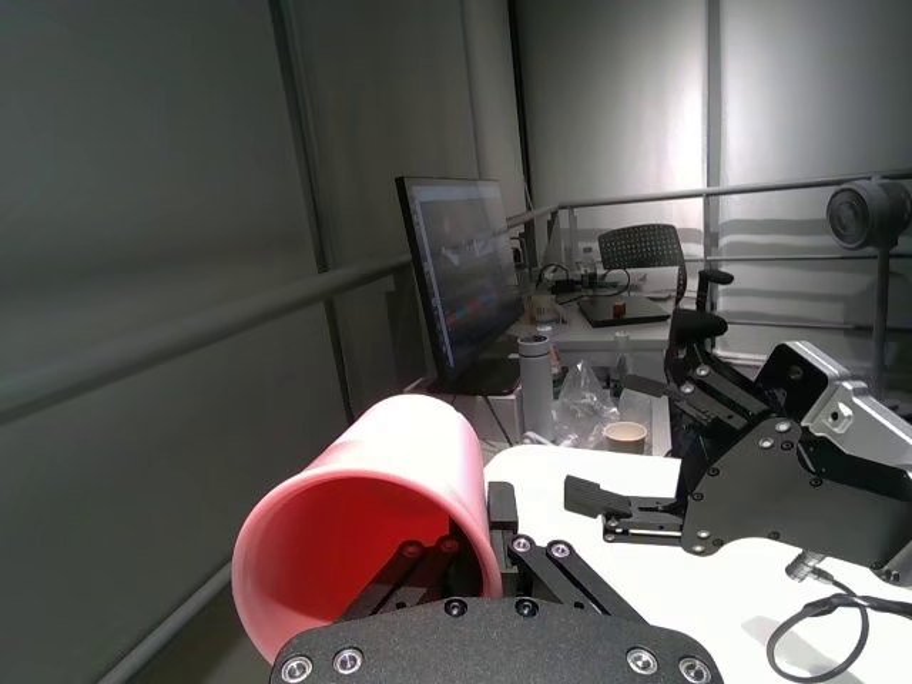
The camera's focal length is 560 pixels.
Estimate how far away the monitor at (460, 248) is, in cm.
116.5
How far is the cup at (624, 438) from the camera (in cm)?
93.8
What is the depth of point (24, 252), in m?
0.722
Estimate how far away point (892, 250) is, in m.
2.271
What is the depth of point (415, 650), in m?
0.100
